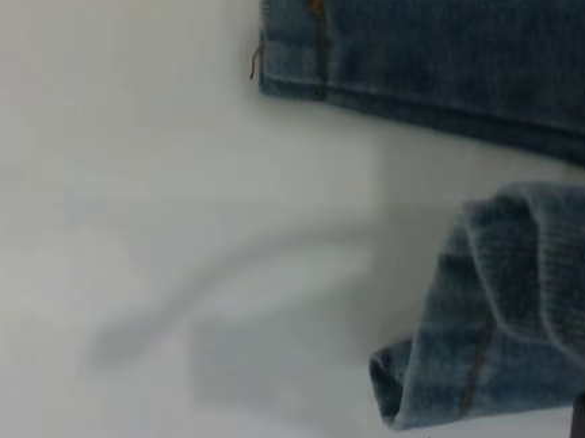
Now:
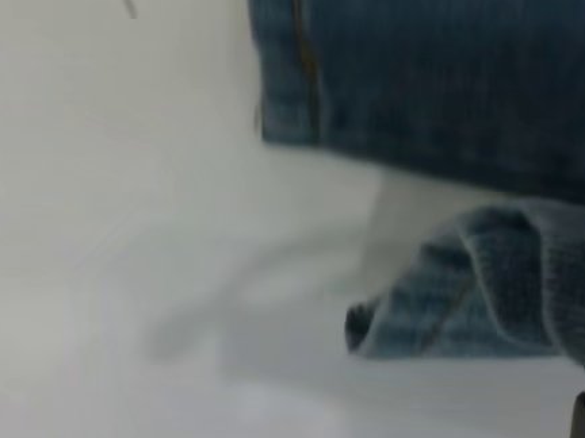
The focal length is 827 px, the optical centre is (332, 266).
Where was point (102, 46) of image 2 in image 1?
out of view
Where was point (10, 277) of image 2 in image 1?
out of view
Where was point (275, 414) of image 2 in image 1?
[223, 342]
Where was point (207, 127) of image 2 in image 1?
[162, 10]
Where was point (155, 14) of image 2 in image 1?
out of view
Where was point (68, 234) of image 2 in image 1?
out of view
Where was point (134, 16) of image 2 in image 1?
out of view
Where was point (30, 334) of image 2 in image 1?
out of view
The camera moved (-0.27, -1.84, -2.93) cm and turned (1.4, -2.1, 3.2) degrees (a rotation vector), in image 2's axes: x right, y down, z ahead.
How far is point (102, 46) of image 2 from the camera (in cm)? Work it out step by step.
In image 1: out of view, so can't triangulate
Estimated depth ≈ 26.3 cm
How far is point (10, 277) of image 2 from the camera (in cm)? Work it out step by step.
In image 1: out of view, so can't triangulate
Estimated depth ≈ 26.8 cm
